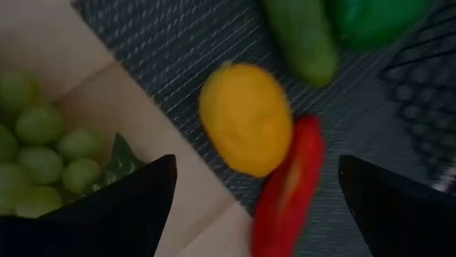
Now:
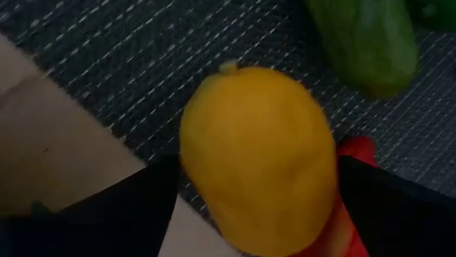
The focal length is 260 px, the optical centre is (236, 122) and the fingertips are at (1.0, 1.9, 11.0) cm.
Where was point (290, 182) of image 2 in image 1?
[260, 125]
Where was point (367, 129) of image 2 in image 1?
[317, 111]
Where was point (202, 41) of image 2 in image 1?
[210, 48]
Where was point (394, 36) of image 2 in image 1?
[321, 49]
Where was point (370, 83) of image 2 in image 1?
[309, 77]
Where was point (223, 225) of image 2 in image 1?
[223, 150]
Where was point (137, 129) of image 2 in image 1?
[168, 99]
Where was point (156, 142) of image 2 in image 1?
[178, 108]
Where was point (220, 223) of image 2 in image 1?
[221, 149]
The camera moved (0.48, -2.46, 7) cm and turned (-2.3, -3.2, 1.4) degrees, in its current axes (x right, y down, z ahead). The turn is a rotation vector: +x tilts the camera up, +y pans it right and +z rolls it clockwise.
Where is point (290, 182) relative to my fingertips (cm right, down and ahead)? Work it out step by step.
Same point in image 1: (260, 125)
Lens distortion: small
With the camera's turn undone = (260, 125) rotated by (2.3, 3.2, -1.4) degrees = (275, 114)
Parallax in y = 114 - 182 = -68 px
Pixels from centre = 114 - 122 = -8 px
Depth = (focal length × move down - pixels from centre × move ahead) / parallax = (260 × (-2.46) - (-8) × 7) / (-68) = (-639.6 - (-56)) / (-68) = -583.6 / (-68) = 8.6 cm
Right of the camera = (x - centre x) × depth / focal length = (290 - 236) × 8.6 / 260 = 1.8 cm
Down from the camera = (y - centre y) × depth / focal length = (182 - 122) × 8.6 / 260 = 2.0 cm
Offset = (right, down, depth) - fingertips = (1.8, 2.0, 8.6) - (1.0, 1.9, 11.0) = (0.8, 0.1, -2.4) cm
Would closing now pinch that exact spot? yes
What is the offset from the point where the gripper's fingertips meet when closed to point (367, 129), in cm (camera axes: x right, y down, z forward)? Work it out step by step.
Same point in image 1: (317, 111)
Lens distortion: small
With the camera's turn undone = (317, 111) rotated by (2.3, 3.2, -1.4) degrees = (333, 98)
Parallax in x = 333 - 367 = -34 px
Pixels from centre = 333 - 236 = 97 px
Depth = (focal length × move right - pixels from centre × move ahead) / parallax = (260 × 0.48 - 97 × 7) / (-34) = (124.8 - 679) / (-34) = -554.2 / (-34) = 16.3 cm
Right of the camera = (x - centre x) × depth / focal length = (367 - 236) × 16.3 / 260 = 8.2 cm
Down from the camera = (y - centre y) × depth / focal length = (129 - 122) × 16.3 / 260 = 0.4 cm
Offset = (right, down, depth) - fingertips = (8.2, 0.4, 16.3) - (1.0, 1.9, 11.0) = (7.2, -1.5, 5.3) cm
Would closing now pinch that exact spot? no
